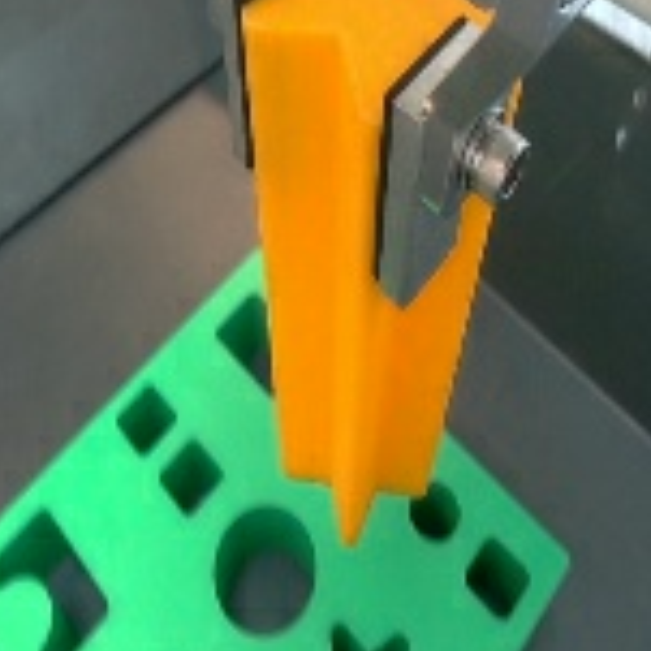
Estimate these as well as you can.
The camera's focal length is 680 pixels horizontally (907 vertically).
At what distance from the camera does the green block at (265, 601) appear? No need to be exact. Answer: 38cm
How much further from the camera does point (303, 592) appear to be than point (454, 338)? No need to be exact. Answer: 21cm
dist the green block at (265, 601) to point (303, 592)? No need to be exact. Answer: 2cm
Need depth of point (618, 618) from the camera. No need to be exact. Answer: 38cm
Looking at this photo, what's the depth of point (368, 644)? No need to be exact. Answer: 33cm
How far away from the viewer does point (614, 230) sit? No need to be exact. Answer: 39cm
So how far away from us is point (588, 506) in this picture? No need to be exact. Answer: 41cm
